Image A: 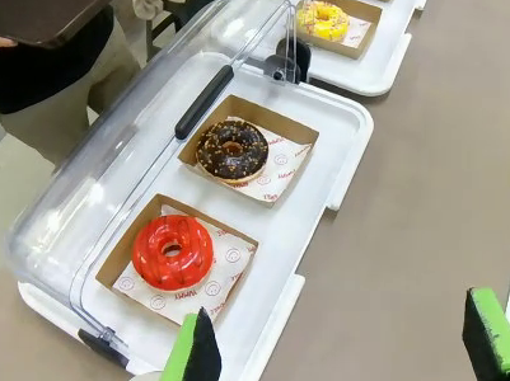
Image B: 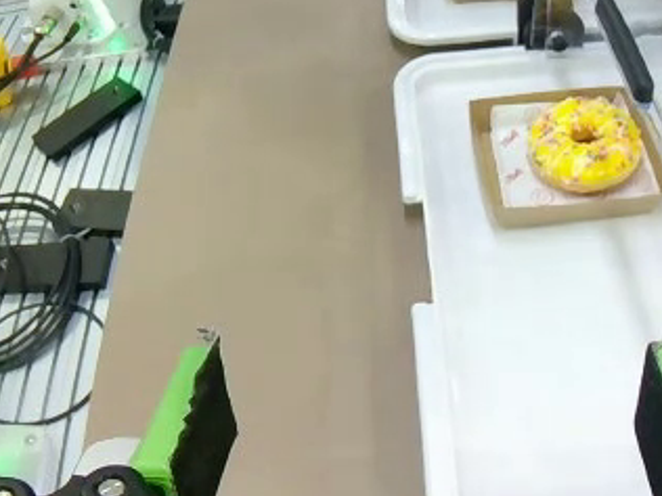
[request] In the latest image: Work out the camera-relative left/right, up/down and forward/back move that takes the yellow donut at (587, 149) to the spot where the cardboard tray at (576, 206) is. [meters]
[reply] 0.015 to the left, 0.044 down, 0.027 back
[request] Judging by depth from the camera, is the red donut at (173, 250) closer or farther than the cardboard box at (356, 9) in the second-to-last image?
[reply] closer
